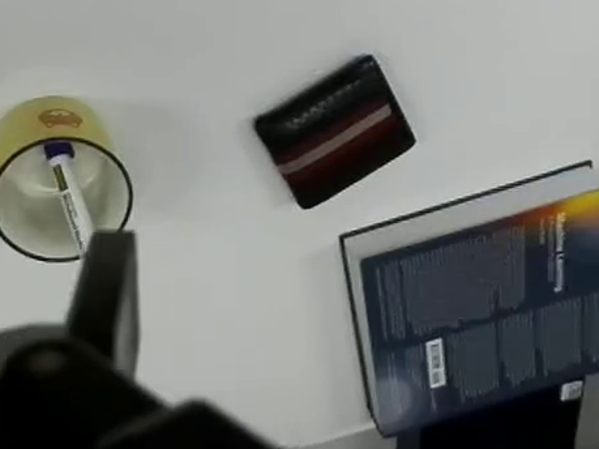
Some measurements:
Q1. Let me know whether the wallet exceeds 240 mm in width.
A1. no

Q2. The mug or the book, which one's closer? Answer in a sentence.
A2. The nearer one is the mug.

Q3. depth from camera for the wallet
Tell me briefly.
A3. 742 mm, roughly.

